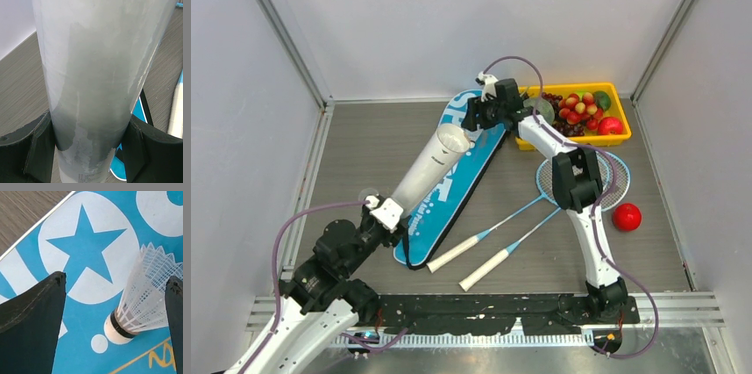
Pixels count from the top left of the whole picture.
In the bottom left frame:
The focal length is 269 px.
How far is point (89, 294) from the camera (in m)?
0.240
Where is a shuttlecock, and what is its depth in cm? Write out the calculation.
Pixel: (149, 290)
Endpoints: (106, 335), (177, 263)
Size in pixels = √((177 - 106)² + (335 - 263)²) = 101 px
Actual size ≈ 8.0 cm
Distance = focal length · actual size / size in pixels = 269 · 8.0 / 101 = 21.3 cm
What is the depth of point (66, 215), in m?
0.253
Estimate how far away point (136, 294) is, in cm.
19.8
